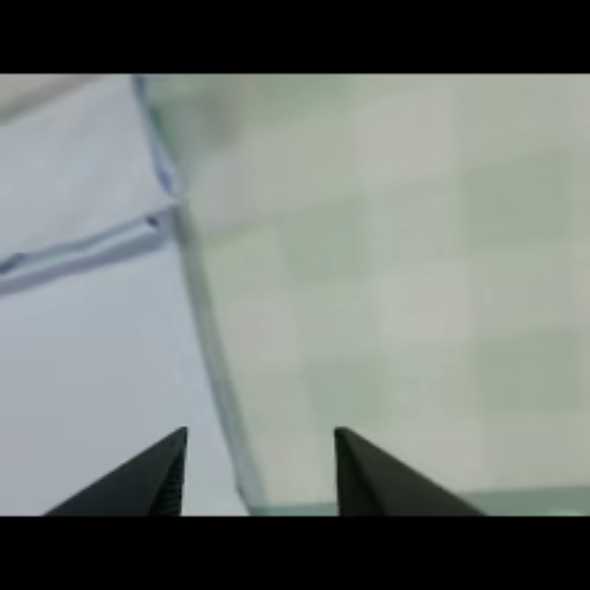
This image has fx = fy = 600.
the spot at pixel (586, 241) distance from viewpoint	255mm.
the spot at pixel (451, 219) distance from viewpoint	271mm.
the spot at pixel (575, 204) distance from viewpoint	253mm.
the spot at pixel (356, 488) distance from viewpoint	168mm.
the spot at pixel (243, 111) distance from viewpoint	290mm.
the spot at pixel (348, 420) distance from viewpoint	313mm.
